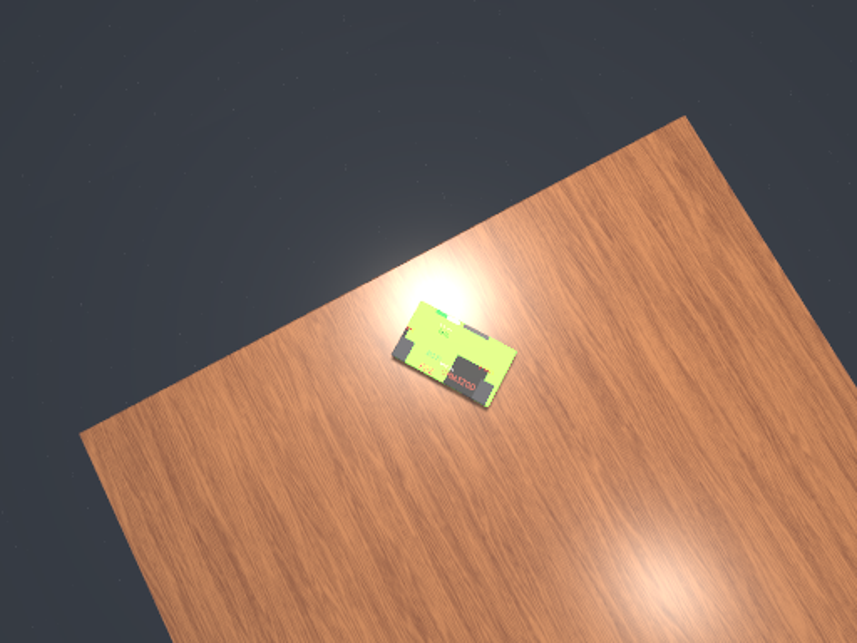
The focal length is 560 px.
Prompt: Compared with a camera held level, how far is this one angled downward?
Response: 83 degrees

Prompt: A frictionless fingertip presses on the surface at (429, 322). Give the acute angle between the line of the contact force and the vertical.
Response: 0 degrees

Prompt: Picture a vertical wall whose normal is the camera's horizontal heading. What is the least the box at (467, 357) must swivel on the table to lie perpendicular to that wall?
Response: 59 degrees

